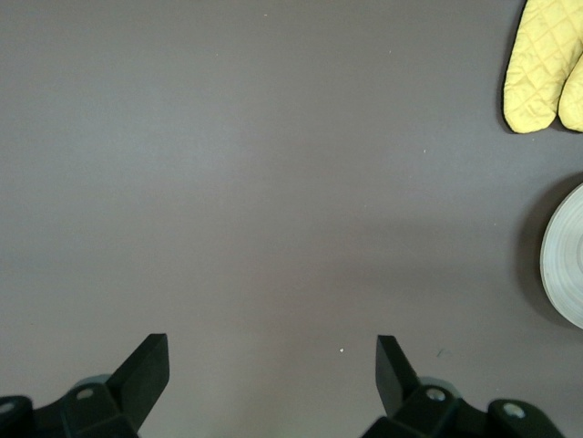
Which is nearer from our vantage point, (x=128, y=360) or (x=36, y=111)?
(x=128, y=360)

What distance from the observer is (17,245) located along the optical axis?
0.632 meters

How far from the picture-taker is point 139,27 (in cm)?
58.9

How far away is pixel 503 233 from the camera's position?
0.641m

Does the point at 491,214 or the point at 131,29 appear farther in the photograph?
the point at 491,214

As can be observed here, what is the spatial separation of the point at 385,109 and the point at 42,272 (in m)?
0.682

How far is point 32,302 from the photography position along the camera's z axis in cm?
64.6

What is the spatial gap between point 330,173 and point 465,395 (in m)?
0.503

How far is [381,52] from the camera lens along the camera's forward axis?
23.55 inches

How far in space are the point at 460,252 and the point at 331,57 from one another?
0.416 meters

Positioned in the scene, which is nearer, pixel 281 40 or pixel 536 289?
pixel 281 40

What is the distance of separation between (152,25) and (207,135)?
20.2 centimetres

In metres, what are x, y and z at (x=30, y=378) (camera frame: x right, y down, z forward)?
(-0.501, 0.294, 0.665)

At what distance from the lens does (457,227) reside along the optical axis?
2.094 feet

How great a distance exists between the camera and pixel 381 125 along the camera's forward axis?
0.613 metres

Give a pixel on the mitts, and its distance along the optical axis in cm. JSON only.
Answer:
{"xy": [547, 68], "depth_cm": 58.9}

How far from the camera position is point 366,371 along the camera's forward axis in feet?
2.204

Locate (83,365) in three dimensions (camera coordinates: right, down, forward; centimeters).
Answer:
(-40.0, 27.0, 66.3)
